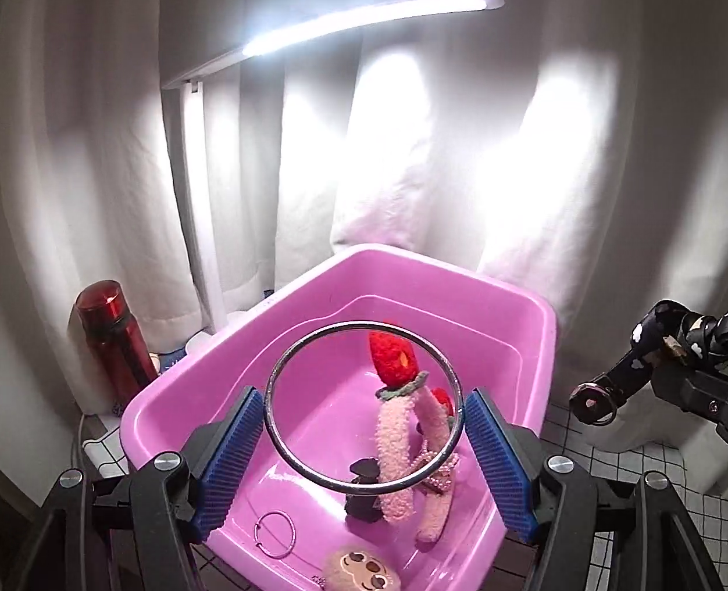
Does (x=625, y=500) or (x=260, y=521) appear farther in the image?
(x=260, y=521)

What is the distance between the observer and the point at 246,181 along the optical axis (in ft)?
1.712

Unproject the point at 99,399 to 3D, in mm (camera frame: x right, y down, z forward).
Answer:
(-366, 142, 380)

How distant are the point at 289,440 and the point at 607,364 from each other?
0.437 meters

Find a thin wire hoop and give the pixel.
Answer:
(276, 534)

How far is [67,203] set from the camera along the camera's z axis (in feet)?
1.072

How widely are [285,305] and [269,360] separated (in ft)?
0.183

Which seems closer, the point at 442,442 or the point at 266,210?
the point at 442,442

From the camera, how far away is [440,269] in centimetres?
40.3

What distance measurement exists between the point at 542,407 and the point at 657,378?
0.115 metres

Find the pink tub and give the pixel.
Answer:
(534, 330)

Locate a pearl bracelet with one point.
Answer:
(441, 476)

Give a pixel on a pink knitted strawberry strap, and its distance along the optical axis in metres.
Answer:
(394, 452), 0.268 metres

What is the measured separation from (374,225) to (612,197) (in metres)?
0.269

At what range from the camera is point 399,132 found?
35.3cm

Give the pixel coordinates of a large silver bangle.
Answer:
(284, 435)

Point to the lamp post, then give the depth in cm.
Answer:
[199,212], 41.7 cm

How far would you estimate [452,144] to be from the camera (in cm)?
39.2

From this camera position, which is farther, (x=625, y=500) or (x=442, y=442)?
(x=442, y=442)

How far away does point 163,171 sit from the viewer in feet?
1.204

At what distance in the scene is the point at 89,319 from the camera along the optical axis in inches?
12.42

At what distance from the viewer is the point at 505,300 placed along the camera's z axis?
37.3cm

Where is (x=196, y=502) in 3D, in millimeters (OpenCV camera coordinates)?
(-39, 48, 66)
